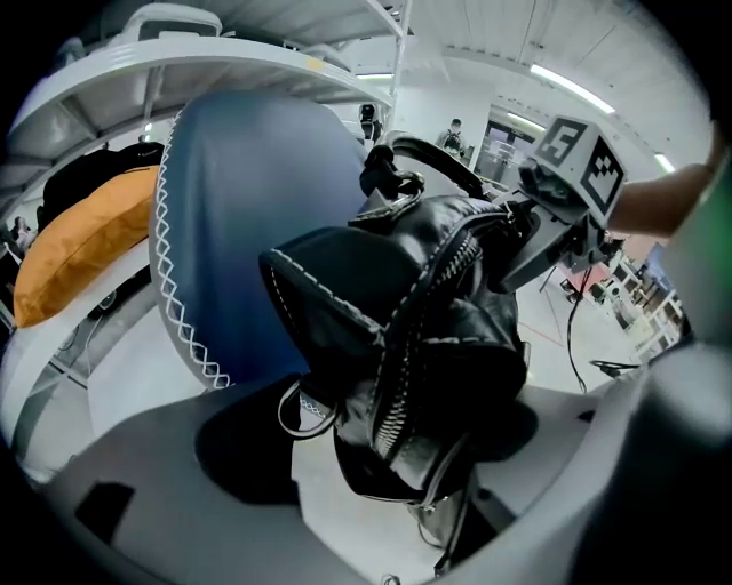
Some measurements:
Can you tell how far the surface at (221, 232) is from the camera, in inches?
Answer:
Maybe 3.8 inches.
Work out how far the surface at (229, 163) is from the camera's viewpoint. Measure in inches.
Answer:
3.6 inches from the camera.
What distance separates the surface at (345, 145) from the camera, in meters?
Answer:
It's 0.239 meters away.
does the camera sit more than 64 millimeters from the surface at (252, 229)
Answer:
Yes.
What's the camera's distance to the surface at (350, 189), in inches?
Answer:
Close to 10.3 inches.
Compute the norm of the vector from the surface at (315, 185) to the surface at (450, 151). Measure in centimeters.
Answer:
Best guess: 397.4 centimeters.
